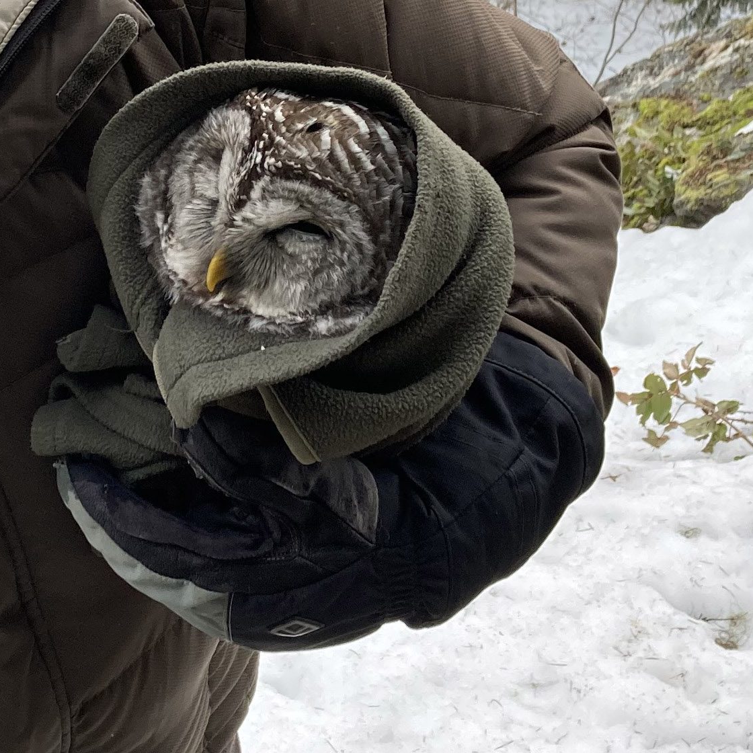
- width (the owl wrapped in blanket @ [280, 210]): 158 mm
- the olive green fleece blanket @ [269, 366] width estimate: 273 mm
- deeper of the small plant sprig @ [676, 401] and the owl wrapped in blanket @ [280, 210]: The small plant sprig
